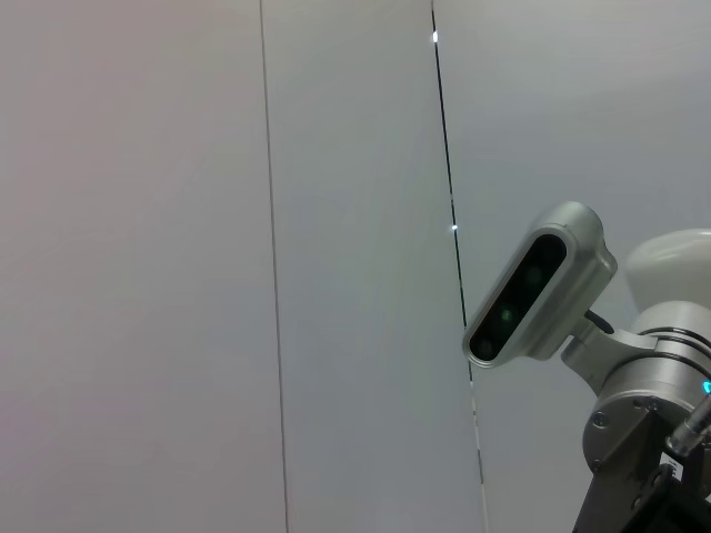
The Euclidean distance from the surface at (357, 188) to the grey wall seen at (223, 268) measures 233 millimetres.
The distance from the camera to the surface at (26, 101) comes out to 429 millimetres.
The distance of the surface at (26, 101) from the surface at (279, 324) is about 266 millimetres.
